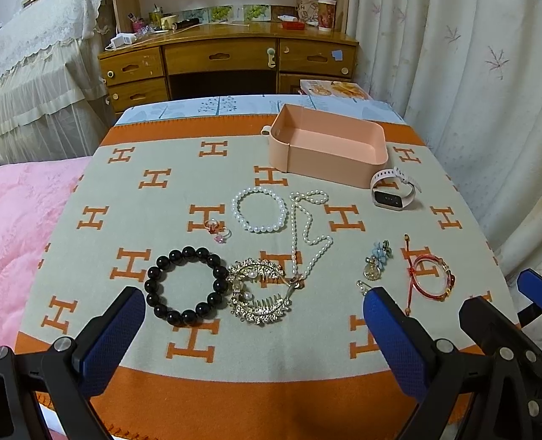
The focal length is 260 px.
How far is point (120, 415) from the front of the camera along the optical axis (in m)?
0.157

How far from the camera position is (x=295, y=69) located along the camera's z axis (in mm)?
973

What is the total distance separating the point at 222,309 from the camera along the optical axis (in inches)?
9.47

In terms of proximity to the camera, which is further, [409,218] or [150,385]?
[409,218]

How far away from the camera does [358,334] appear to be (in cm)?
22.7

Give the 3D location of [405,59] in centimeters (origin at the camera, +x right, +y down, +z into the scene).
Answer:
(43.8, -50.2, 62.1)

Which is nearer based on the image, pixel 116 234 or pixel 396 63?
pixel 116 234

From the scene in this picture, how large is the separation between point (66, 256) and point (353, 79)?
120.3 centimetres

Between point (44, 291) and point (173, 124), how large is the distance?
380 mm

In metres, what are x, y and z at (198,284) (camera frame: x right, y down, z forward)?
(-0.074, 0.067, 0.256)

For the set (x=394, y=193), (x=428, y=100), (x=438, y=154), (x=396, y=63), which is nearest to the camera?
(x=394, y=193)

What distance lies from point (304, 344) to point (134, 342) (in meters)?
0.164

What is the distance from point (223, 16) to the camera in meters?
1.160

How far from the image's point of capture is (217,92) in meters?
1.155

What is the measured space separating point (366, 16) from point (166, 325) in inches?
48.59

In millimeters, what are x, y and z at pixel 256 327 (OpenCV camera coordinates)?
(-13, 102, 230)

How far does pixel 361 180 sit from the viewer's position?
346 mm

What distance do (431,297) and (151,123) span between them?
563 millimetres

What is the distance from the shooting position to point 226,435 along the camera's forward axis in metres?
0.161

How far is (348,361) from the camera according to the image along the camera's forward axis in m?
0.209

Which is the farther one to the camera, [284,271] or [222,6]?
[222,6]

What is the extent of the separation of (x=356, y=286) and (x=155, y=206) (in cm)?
26.9

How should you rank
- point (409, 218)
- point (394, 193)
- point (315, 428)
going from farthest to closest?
point (394, 193) > point (409, 218) > point (315, 428)
